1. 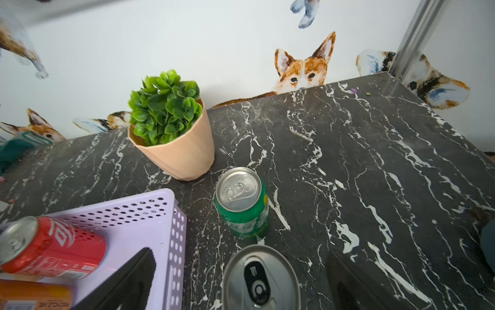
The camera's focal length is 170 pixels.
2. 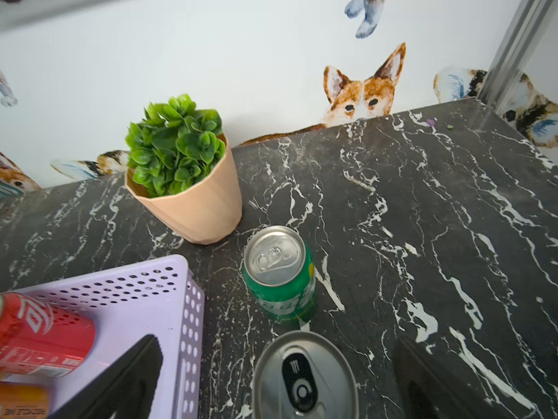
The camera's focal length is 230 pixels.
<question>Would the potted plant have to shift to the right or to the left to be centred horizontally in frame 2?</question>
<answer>Right.</answer>
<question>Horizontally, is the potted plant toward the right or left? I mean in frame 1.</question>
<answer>Left.</answer>
